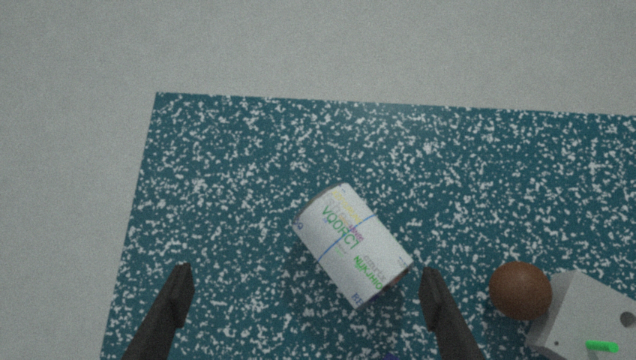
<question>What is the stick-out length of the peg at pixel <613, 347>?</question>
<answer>1.3 in</answer>
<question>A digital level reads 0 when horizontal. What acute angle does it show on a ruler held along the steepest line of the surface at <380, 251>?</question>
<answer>19 deg</answer>
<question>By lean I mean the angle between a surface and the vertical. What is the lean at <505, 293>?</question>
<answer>39 deg</answer>
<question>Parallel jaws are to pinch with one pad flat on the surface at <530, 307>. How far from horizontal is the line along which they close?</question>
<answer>54 deg</answer>
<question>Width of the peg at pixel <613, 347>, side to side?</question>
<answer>0.3 in</answer>
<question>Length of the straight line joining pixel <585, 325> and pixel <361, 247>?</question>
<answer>8.6 in</answer>
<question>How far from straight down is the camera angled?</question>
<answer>18 deg</answer>
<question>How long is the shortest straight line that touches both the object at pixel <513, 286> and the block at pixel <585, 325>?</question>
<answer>0.2 in</answer>
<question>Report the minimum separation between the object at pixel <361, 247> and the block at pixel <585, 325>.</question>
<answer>5.3 in</answer>
